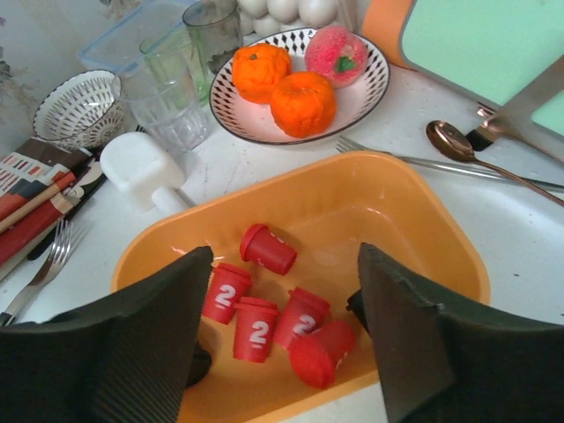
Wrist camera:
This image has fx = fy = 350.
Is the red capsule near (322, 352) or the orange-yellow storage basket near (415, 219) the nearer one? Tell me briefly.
The red capsule sits closer.

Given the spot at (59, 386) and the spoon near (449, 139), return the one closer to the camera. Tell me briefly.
The spot at (59, 386) is closest.

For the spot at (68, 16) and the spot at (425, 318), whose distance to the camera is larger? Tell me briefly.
I'd go with the spot at (68, 16).

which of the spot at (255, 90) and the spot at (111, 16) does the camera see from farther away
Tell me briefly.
That would be the spot at (111, 16).

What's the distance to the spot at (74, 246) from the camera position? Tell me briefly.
The spot at (74, 246) sits about 36.3 centimetres away.

